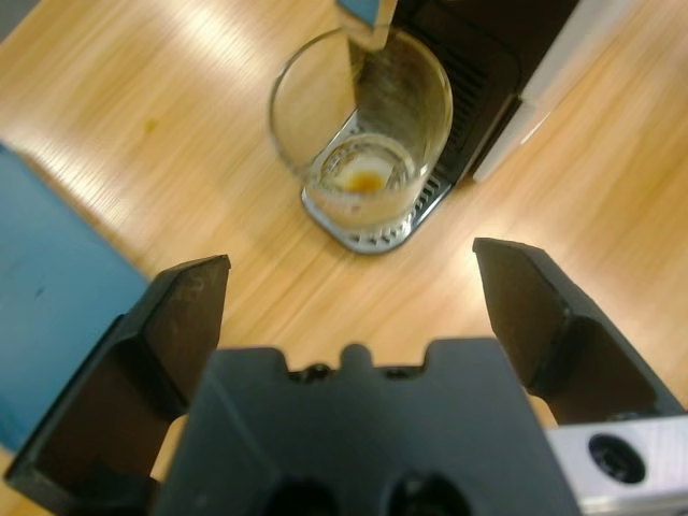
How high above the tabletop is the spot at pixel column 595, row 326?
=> It's 0.148 meters up.
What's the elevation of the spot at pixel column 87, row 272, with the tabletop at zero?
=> It's 0.000 meters up.
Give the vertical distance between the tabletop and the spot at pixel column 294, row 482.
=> Its height is 0.181 meters.
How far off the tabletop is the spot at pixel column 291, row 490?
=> It's 0.180 meters up.
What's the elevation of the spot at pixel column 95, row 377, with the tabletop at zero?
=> Its height is 0.163 meters.
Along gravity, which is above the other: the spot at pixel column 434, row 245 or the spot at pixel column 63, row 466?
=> The spot at pixel column 63, row 466 is higher.
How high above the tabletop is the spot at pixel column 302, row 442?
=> It's 0.178 meters up.
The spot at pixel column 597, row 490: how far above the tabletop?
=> It's 0.177 meters up.
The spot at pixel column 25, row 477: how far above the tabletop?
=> Its height is 0.176 meters.
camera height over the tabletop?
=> It's 0.224 meters up.
